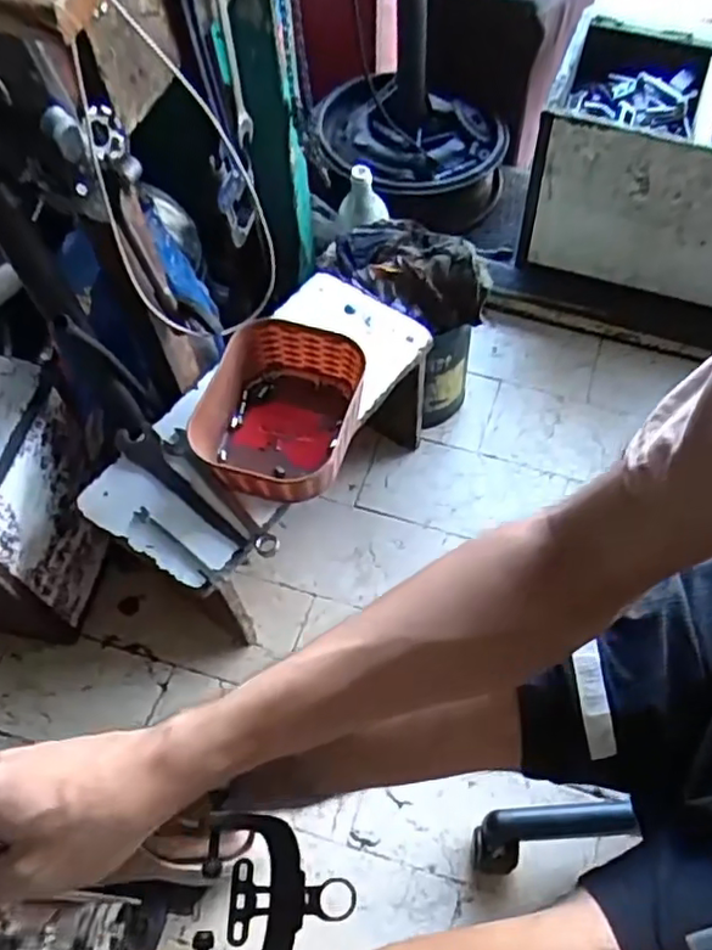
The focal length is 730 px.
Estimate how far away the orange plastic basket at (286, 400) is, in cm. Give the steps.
Edge pixels: (314, 328), (245, 494)
Real size ≈ 21.0 cm
Size in the image = sqrt((314 - 245)^2 + (494 - 328)^2) = 180 px
Depth = focal length * real size / size in the image = 730 * 21.0 / 180 = 85.2 cm
